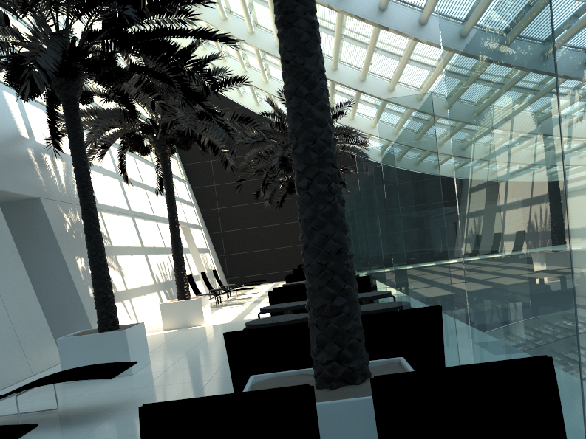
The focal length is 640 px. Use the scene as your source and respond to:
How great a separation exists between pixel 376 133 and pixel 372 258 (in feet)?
63.5

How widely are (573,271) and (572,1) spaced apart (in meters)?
1.17

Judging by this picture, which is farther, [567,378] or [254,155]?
[254,155]

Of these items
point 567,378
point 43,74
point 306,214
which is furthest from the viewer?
point 43,74

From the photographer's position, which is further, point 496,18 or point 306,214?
point 306,214

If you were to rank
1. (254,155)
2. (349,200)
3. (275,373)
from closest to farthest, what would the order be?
(275,373), (349,200), (254,155)

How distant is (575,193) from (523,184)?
9.2 inches

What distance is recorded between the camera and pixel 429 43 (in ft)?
50.9

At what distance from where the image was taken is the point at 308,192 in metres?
3.64

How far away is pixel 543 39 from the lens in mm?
3136

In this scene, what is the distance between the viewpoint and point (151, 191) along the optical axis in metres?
24.3

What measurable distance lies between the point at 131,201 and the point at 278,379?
17.7 metres

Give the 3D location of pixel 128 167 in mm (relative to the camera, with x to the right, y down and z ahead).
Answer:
(-5525, -1689, 22165)

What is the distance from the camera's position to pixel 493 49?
3140mm

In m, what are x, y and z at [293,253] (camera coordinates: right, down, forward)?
(0.00, 1.80, 34.01)

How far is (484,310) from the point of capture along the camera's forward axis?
3083 mm

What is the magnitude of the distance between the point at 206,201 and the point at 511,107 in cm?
3168

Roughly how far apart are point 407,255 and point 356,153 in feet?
10.3

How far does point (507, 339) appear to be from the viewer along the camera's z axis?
307 centimetres

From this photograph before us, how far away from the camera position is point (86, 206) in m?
9.50

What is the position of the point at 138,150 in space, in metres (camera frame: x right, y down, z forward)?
(-3.53, -1.53, 15.17)

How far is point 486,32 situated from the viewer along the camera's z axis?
124 inches

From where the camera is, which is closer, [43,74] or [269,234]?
[43,74]
